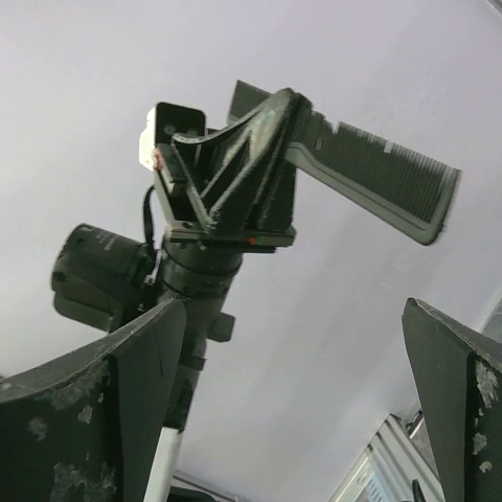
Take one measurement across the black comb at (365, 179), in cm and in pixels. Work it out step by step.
Actual size ≈ 2.6 cm
Edges: (355, 202), (384, 139)
Apparent size = √((384 - 355)² + (202 - 139)²) = 69 px
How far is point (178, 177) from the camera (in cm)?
25.5
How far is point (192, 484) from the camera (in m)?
0.752
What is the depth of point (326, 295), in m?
0.730
